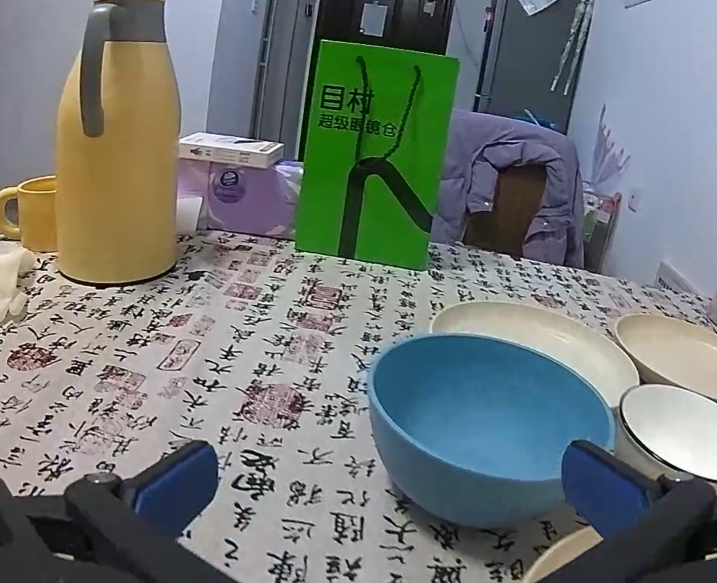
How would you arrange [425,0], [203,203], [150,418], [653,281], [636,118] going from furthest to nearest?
[425,0] > [636,118] > [653,281] > [203,203] > [150,418]

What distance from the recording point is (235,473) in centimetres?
31.7

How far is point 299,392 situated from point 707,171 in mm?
1561

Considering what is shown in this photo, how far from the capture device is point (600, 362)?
0.498 meters

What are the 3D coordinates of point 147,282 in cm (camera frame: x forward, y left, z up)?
(55.9, 23.0, 1.2)

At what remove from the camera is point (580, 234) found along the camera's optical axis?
4.466ft

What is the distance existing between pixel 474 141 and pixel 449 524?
117.0cm

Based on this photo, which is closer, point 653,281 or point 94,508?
point 94,508

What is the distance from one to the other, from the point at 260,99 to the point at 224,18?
1.098 meters

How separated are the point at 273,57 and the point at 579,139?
2416 millimetres

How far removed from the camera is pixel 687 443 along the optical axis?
0.346 m

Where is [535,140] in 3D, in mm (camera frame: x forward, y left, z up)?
(1298, -449, 391)

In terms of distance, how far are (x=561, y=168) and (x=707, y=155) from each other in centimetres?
61.0

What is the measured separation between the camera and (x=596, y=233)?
213.7 centimetres

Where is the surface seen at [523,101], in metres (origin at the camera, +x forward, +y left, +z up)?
(3.006, -0.975, 1.152)

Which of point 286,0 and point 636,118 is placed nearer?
point 636,118

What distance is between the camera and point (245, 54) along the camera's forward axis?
3155 mm

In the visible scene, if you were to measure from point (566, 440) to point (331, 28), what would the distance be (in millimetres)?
5001

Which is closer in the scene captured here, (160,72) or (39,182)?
(160,72)

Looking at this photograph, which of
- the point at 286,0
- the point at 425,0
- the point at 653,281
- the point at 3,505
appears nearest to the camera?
the point at 3,505

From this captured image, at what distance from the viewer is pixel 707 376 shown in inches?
20.62

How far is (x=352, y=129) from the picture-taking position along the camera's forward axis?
65.2 centimetres

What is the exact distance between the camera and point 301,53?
4506 mm
